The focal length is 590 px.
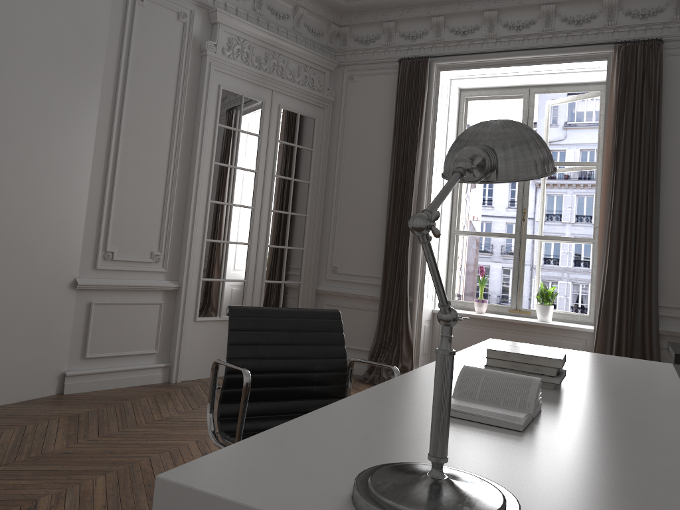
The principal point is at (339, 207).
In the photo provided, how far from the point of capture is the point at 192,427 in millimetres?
3654

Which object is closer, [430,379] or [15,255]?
[430,379]

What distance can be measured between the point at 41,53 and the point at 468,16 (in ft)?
12.2

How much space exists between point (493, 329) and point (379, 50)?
9.77ft

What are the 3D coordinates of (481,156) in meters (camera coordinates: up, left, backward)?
(0.09, -0.24, -1.01)

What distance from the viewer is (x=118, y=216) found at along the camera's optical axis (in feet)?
14.6

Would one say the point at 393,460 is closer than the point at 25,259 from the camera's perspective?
Yes

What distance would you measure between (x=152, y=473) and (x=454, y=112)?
178 inches

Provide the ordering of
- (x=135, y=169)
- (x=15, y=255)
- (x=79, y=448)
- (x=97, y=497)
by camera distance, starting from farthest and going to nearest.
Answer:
(x=135, y=169), (x=15, y=255), (x=79, y=448), (x=97, y=497)

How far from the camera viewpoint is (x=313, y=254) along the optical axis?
19.5 ft

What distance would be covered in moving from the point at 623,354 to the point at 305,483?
4.32 m

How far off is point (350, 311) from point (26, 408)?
2.98 metres

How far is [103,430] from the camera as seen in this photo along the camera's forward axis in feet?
11.3

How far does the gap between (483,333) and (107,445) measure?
356 centimetres

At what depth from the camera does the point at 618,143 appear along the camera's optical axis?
486 cm

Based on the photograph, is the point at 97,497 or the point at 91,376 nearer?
the point at 97,497

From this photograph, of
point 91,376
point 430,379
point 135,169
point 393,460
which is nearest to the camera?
point 393,460

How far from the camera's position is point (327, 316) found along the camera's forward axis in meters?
2.34

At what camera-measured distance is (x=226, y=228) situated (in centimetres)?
515

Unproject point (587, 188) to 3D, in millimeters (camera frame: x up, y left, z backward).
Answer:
(261, -3500, -8305)

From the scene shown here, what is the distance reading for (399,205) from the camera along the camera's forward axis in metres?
5.66

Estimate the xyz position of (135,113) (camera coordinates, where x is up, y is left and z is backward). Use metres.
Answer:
(0.73, 1.59, -4.56)

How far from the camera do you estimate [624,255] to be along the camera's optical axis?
4.74m
